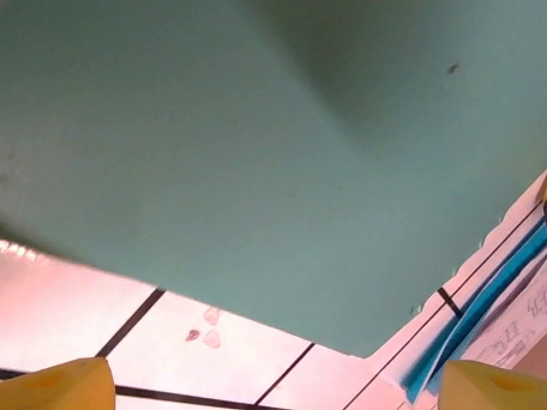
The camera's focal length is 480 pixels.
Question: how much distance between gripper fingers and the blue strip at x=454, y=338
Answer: 0.277 meters.

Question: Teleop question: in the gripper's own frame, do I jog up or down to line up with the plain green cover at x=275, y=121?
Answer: Up.

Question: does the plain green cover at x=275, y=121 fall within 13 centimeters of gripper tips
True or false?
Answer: True.

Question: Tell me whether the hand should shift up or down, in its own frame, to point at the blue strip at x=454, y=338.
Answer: Down.

